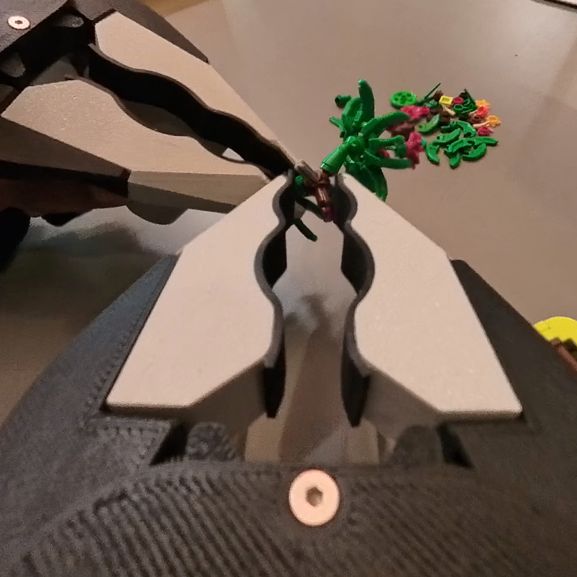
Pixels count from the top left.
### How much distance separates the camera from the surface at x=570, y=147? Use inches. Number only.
9.2

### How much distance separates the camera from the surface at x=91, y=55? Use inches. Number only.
5.5

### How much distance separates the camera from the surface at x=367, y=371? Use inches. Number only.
2.9

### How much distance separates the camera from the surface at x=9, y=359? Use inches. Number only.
8.3

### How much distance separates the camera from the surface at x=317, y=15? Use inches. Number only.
14.2

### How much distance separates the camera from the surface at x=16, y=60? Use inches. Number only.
5.1

